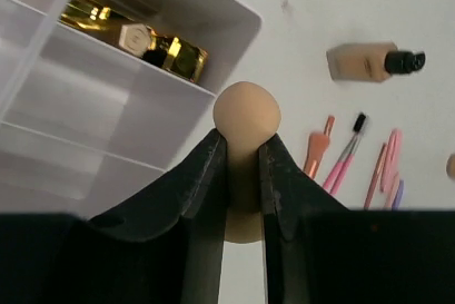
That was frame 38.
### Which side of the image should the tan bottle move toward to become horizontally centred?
Left

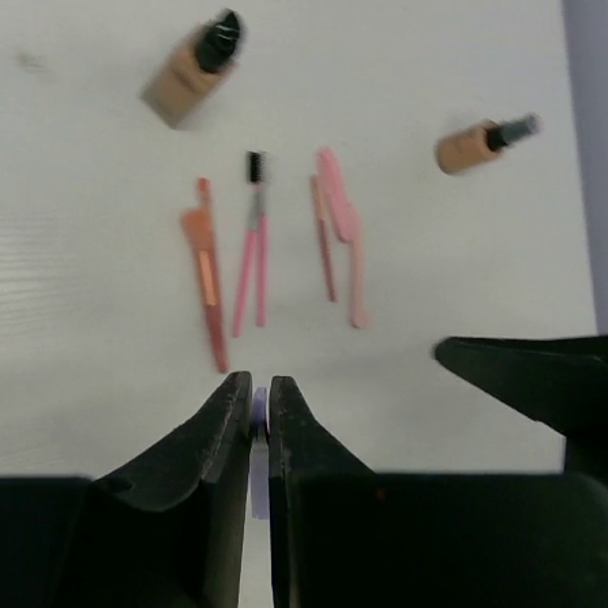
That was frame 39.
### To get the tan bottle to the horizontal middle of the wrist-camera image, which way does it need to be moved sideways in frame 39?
Right

